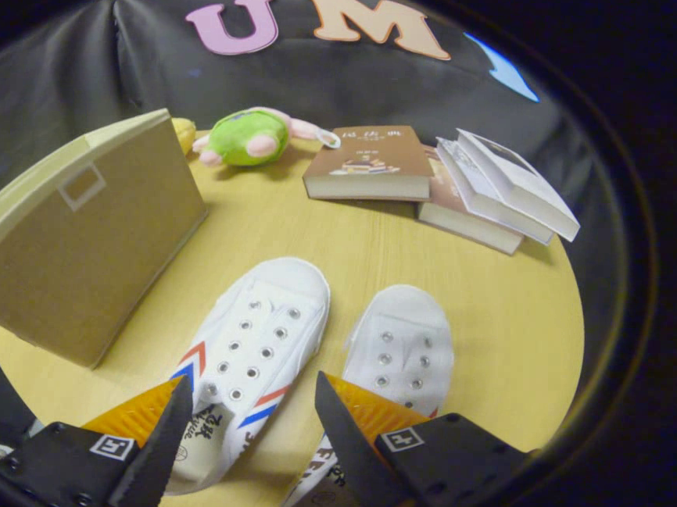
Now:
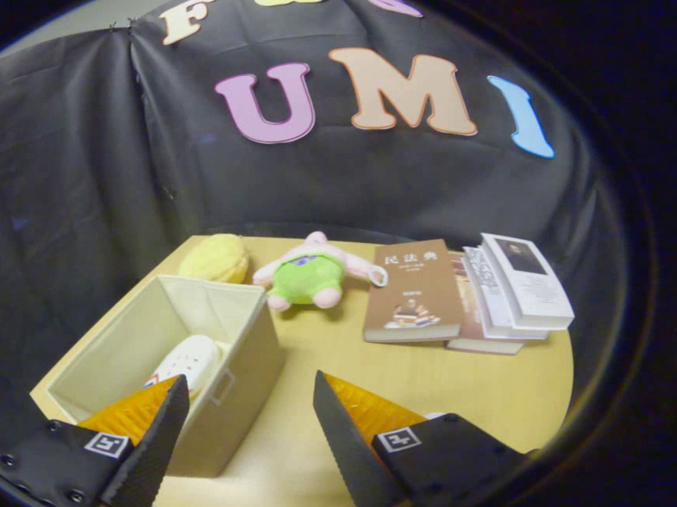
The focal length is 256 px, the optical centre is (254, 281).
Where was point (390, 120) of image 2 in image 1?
[354, 35]
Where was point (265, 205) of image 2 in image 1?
[227, 106]
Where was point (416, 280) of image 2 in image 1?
[374, 145]
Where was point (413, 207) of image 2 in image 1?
[384, 108]
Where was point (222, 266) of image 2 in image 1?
hidden
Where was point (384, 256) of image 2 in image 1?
[342, 133]
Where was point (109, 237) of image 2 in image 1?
hidden
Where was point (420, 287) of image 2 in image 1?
[378, 149]
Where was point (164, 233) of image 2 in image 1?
hidden
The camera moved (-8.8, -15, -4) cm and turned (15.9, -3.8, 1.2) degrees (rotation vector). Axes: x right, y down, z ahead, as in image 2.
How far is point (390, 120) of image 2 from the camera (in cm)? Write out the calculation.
Match in image 1: (354, 35)
Lens distortion: too large to triangulate
Depth by eye ≈ 47.8 cm
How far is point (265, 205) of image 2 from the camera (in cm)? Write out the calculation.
Match in image 1: (227, 106)
Lens distortion: too large to triangulate
Depth by eye ≈ 84.2 cm
